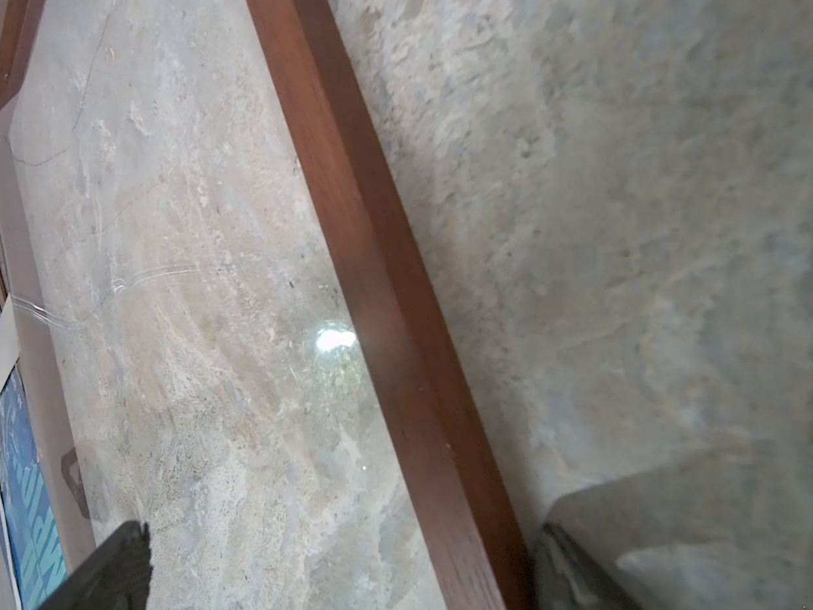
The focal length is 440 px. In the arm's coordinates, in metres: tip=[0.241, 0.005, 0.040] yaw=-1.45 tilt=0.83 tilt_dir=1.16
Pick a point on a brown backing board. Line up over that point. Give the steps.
Brown backing board: pixel (482, 564)
Going straight down, the gripper lands at: (420, 493)
Offset right in the picture ≈ 0.023 m
Offset up in the picture ≈ -0.002 m
Picture right, in the arm's axes = (cos(yaw), sin(yaw)) = (cos(-1.45), sin(-1.45)) = (0.121, -0.993)
Picture up, in the arm's axes = (-sin(yaw), cos(yaw)) = (0.993, 0.121)
Move = offset right * picture right + offset up * picture up = 0.023 * (0.121, -0.993) + (-0.002) * (0.993, 0.121) = (0.001, -0.023) m
Target = tip + move = (0.241, 0.005) + (0.001, -0.023) = (0.242, -0.018) m
Length of the move = sqrt(0.001^2 + (-0.023)^2) = 0.023 m
Lined up before the move (within 0.02 m)? 0.023 >= 0.02, so no
